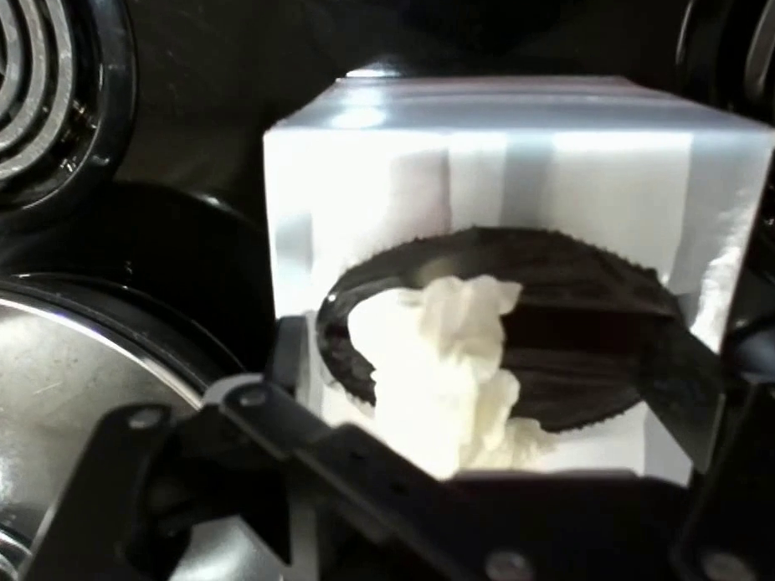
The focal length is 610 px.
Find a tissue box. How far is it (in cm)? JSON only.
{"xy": [409, 159], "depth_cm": 14.2}
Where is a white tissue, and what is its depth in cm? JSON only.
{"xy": [428, 332], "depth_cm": 14.4}
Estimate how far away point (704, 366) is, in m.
0.132
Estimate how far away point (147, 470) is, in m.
0.094
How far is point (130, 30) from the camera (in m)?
0.275
